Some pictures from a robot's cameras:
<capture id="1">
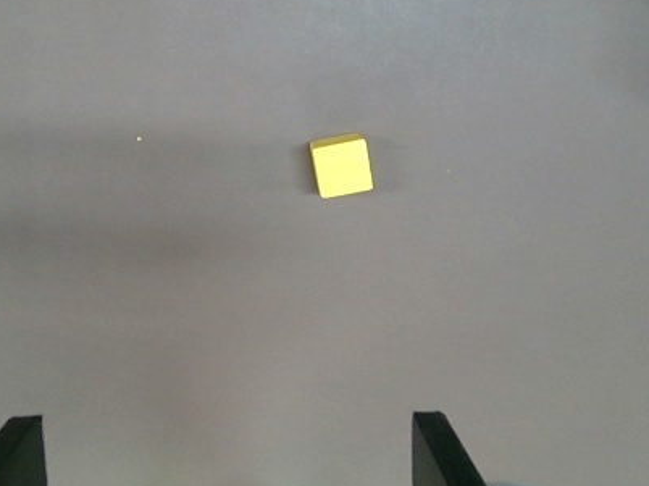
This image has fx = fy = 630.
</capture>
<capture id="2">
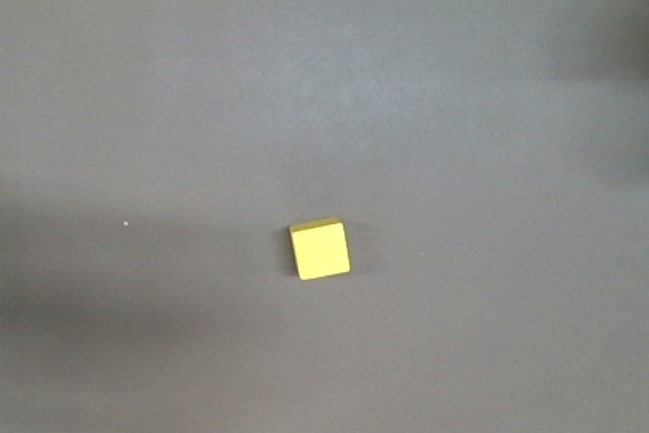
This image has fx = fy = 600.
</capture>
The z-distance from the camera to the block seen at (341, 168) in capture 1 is 22.8 in.
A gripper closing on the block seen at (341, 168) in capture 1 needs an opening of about 2.0 in.
